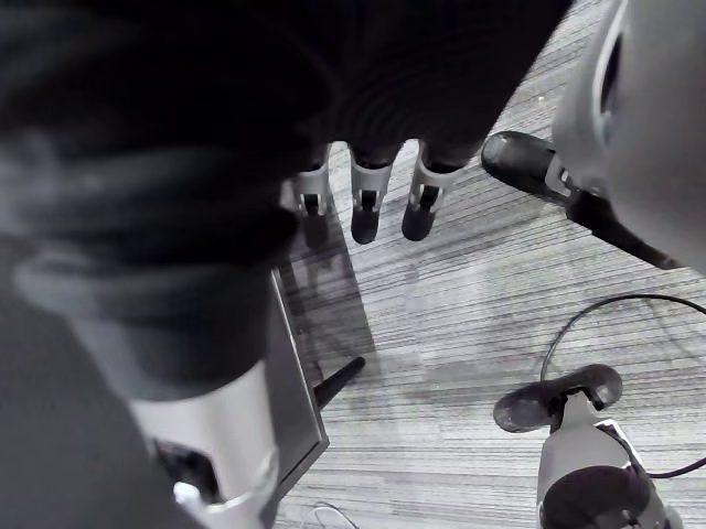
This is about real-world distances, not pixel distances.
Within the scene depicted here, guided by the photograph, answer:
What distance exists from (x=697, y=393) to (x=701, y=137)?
2.065ft

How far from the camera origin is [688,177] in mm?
97

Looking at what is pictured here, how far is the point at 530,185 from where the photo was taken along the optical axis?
508mm

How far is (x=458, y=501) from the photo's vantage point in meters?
0.680

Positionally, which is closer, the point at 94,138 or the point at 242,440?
the point at 94,138

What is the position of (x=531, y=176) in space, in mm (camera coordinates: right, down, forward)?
(278, -148, 497)

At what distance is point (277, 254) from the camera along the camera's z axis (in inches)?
3.06

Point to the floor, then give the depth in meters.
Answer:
[441, 320], 0.619 meters

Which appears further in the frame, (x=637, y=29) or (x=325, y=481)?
(x=325, y=481)

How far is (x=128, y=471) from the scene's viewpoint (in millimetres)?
274

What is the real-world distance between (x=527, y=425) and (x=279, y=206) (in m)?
0.662

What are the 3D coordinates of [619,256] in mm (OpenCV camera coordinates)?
(406, -30, 492)

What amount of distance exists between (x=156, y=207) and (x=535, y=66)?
608mm

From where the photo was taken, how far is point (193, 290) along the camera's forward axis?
0.065m

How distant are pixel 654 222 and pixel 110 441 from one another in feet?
1.206

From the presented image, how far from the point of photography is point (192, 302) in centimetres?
6.7

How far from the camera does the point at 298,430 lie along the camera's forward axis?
0.456 metres

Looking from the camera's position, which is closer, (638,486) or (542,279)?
(638,486)
